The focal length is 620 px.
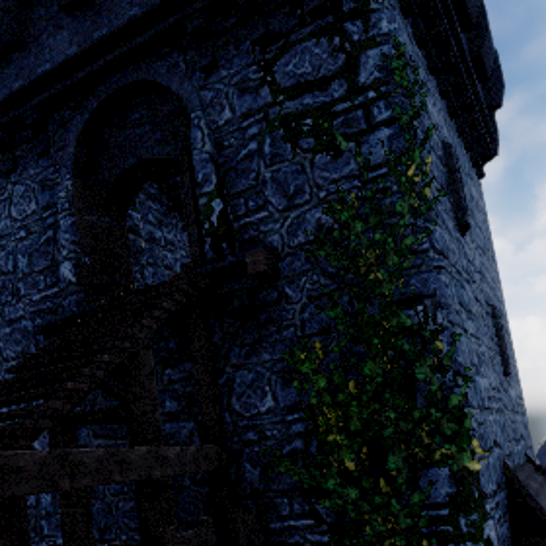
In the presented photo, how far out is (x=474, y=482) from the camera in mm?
8357

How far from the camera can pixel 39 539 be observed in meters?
11.3

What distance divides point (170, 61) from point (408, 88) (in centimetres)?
447

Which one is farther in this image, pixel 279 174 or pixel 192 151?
pixel 192 151

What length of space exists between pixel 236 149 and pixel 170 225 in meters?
8.17

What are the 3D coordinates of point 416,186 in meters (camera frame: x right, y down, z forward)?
(1.99, -1.14, 9.70)

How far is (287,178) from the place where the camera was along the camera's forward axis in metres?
10.5

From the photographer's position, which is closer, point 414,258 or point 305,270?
point 414,258

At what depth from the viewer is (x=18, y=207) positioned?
13199mm

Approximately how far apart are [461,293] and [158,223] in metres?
10.1

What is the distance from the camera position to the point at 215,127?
11.3 metres

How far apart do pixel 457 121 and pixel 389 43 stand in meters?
5.79

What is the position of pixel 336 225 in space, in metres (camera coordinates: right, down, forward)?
(0.90, -0.64, 9.98)

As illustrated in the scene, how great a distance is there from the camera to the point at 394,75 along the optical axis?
10220 mm

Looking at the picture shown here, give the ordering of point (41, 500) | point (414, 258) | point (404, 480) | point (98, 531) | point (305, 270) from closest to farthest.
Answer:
1. point (404, 480)
2. point (414, 258)
3. point (305, 270)
4. point (98, 531)
5. point (41, 500)

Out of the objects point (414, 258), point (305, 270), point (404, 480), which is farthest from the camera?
point (305, 270)

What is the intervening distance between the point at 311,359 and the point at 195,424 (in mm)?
2391

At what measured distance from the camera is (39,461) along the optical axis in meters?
5.08

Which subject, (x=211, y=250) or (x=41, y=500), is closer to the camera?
(x=211, y=250)

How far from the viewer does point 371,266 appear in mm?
9513

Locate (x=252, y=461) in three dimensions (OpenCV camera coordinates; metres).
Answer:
(-0.34, 3.05, 9.72)

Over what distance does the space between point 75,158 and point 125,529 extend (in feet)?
24.0

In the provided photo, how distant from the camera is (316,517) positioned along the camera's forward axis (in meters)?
9.07
